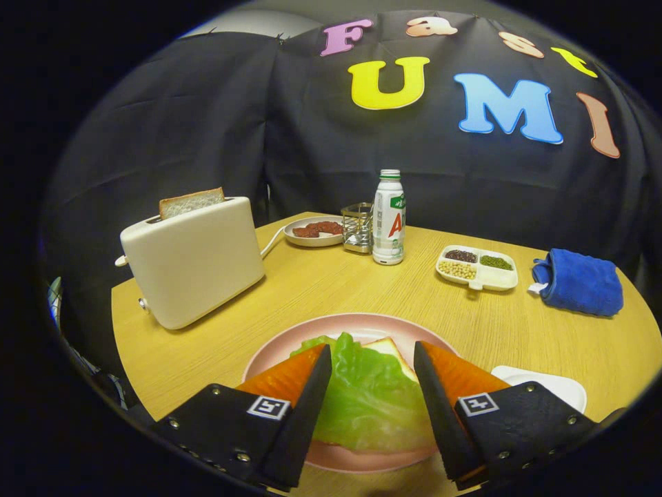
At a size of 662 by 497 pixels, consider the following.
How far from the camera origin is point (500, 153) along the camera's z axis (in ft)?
1.453

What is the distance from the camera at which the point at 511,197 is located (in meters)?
0.471

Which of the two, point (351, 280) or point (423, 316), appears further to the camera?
point (351, 280)

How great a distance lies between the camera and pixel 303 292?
1.167ft

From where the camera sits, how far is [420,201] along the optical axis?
0.649 m

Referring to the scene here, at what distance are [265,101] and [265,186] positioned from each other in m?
0.506

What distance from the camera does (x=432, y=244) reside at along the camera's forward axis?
0.496 m

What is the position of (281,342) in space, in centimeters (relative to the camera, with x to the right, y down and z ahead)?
(-5.7, 11.2, 21.2)

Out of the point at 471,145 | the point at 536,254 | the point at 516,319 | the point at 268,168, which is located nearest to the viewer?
the point at 516,319

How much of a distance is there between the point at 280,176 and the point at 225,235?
2.403ft

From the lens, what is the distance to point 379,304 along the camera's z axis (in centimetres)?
30.4

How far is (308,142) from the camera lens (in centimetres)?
79.9

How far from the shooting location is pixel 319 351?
13.4cm

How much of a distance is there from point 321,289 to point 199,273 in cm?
19.9

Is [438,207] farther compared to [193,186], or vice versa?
[193,186]

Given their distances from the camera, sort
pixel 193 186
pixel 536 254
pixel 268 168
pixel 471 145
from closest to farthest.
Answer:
pixel 536 254 < pixel 471 145 < pixel 193 186 < pixel 268 168

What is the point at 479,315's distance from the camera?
0.784 feet

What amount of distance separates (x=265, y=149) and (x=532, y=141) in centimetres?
107.9

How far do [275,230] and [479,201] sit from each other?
0.628 meters

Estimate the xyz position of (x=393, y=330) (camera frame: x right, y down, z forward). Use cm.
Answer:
(6.5, 10.4, 22.1)

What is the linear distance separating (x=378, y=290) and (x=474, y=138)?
0.581m

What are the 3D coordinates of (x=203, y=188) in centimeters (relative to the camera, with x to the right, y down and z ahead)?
(-54.2, -27.4, 76.9)

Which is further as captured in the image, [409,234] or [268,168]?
[268,168]
